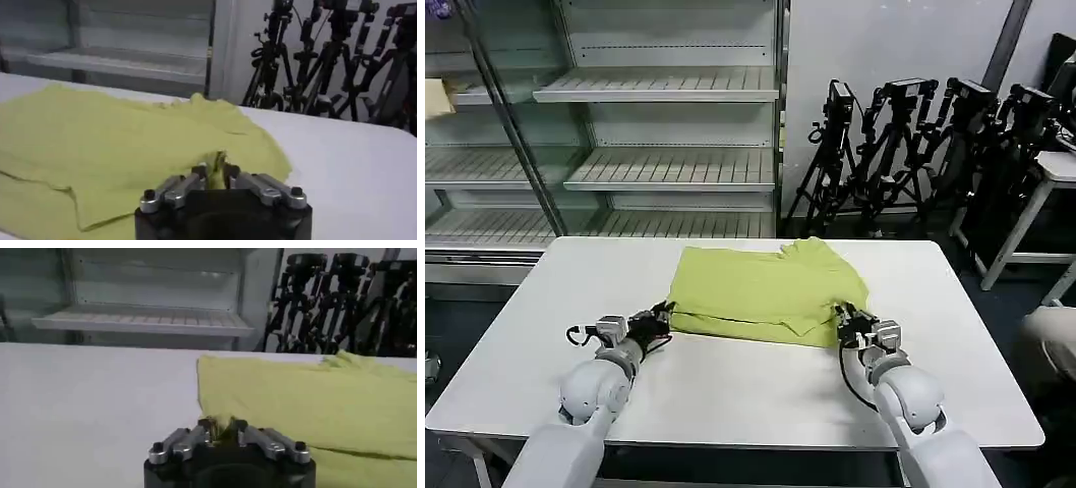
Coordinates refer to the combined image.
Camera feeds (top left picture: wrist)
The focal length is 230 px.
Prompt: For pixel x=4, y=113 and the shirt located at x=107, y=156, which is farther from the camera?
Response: pixel x=4, y=113

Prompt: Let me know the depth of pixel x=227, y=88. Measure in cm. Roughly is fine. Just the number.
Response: 142

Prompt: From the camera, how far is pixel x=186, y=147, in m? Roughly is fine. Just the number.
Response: 0.33

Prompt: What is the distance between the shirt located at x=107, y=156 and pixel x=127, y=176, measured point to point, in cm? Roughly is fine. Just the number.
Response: 5

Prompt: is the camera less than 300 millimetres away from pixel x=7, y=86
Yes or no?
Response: no

